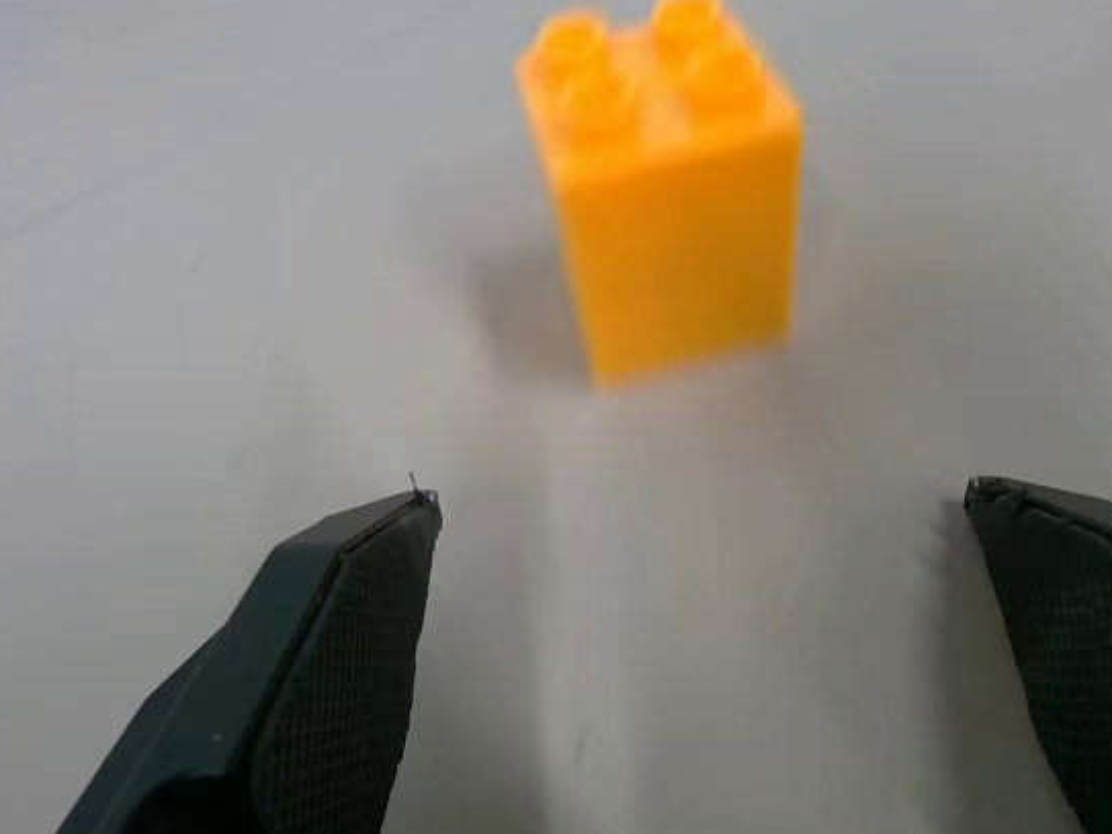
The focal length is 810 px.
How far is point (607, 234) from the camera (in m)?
0.10
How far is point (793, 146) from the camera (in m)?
0.10
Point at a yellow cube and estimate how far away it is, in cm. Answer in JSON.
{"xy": [664, 121], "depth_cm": 9.9}
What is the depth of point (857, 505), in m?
0.11
